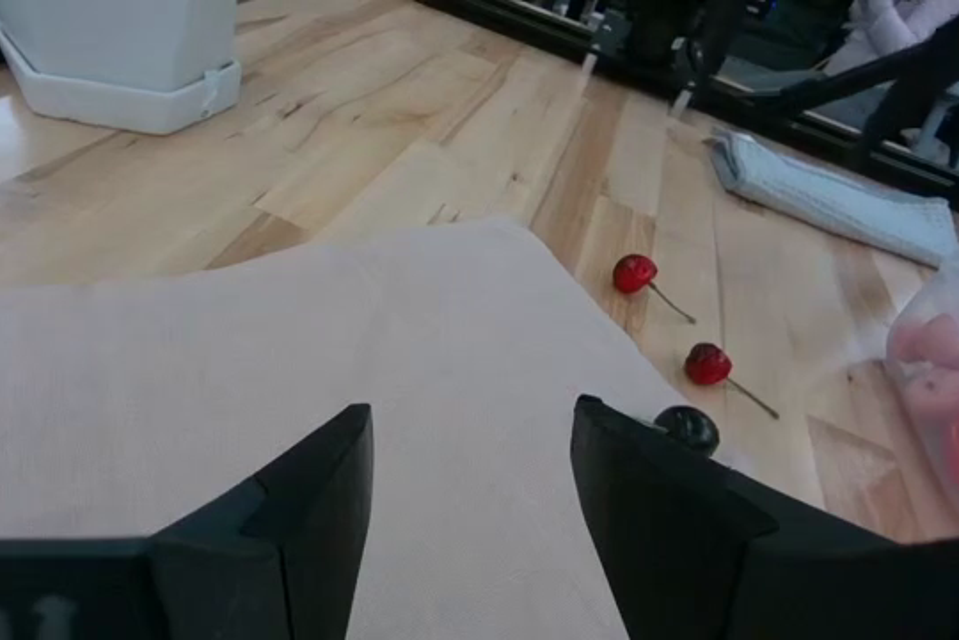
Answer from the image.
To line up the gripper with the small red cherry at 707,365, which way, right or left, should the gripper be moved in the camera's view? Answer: right
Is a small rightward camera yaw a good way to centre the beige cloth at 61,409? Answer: no
